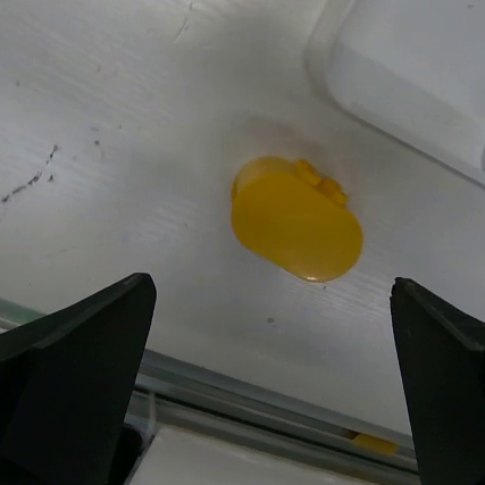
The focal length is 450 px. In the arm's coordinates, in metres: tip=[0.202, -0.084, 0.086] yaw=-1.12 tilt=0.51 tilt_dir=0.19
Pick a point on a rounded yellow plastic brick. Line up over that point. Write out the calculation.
Rounded yellow plastic brick: pixel (291, 217)
Spot straight below the gripper: (255, 232)
Error right in the picture ≈ 0.016 m
Error up in the picture ≈ 0.006 m
Picture right, in the arm's axes = (cos(yaw), sin(yaw)) = (cos(-1.12), sin(-1.12)) = (0.436, -0.900)
Picture up, in the arm's axes = (-sin(yaw), cos(yaw)) = (0.900, 0.436)
Move = error right × picture right + error up × picture up = 0.016 × (0.436, -0.900) + 0.006 × (0.900, 0.436) = (0.012, -0.012) m
Goal = tip + move = (0.202, -0.084) + (0.012, -0.012) = (0.214, -0.096) m
Length of the move = √(0.012² + (-0.012)²) = 0.017 m
Lined up before moving (within 0.02 m)? 0.017 < 0.02, so yes
